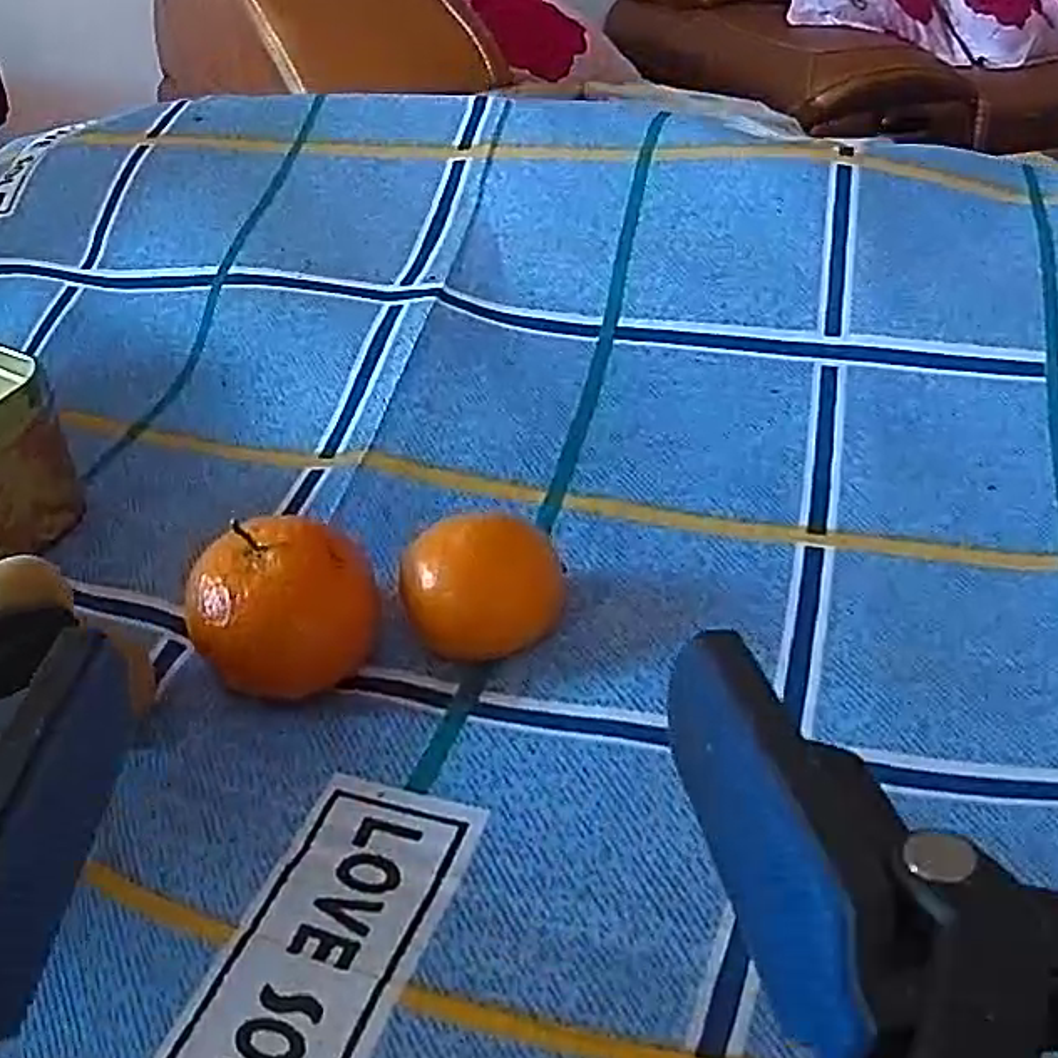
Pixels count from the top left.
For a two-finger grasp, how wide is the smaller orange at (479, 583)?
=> Approximately 3.8 centimetres.
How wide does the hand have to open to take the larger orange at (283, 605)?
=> Approximately 4.7 centimetres.
